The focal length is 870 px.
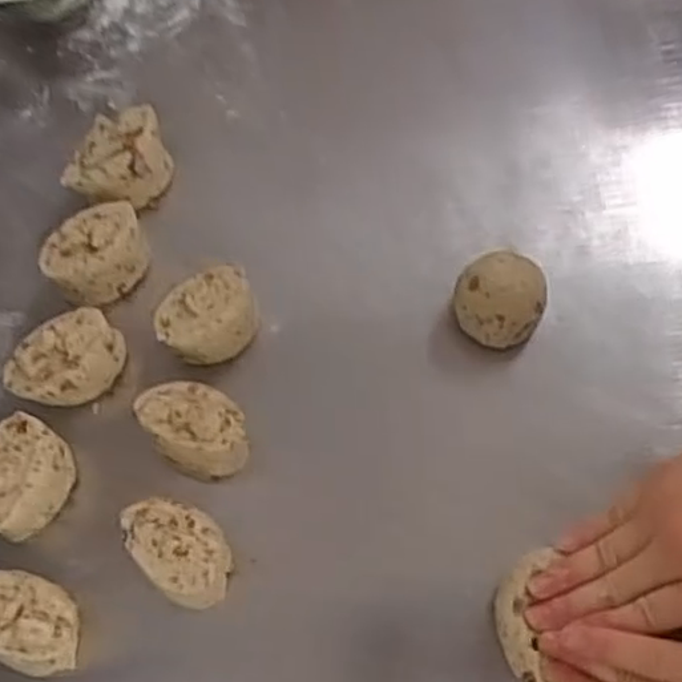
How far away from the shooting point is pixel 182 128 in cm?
56.8

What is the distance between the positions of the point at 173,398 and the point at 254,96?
22.8 centimetres

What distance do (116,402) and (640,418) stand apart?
0.995 ft

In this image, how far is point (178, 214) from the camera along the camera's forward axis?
0.557 meters

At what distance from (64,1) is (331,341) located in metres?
0.280

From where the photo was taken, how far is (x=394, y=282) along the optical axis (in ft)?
1.776

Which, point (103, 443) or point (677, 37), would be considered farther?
point (677, 37)

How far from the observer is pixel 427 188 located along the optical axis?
55.3 cm

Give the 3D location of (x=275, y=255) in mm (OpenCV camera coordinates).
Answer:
(-40, -53, 545)

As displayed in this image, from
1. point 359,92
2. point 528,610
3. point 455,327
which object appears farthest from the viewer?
point 359,92

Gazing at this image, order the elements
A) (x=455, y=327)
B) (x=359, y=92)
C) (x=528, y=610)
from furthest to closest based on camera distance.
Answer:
(x=359, y=92) → (x=455, y=327) → (x=528, y=610)

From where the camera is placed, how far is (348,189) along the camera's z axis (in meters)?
0.558

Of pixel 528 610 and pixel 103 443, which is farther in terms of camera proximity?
pixel 103 443

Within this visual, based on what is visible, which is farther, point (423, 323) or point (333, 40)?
point (333, 40)

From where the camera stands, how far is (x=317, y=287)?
1.761ft

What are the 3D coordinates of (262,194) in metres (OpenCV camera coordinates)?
(-0.050, -0.093, 0.560)

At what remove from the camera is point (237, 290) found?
479mm

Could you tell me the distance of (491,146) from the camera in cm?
55.7

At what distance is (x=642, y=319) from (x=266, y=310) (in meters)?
0.224

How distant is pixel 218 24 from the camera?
595 mm

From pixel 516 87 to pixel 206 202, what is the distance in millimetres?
218

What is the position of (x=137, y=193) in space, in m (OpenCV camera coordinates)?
(-0.122, -0.089, 0.530)

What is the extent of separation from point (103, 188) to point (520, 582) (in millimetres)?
327
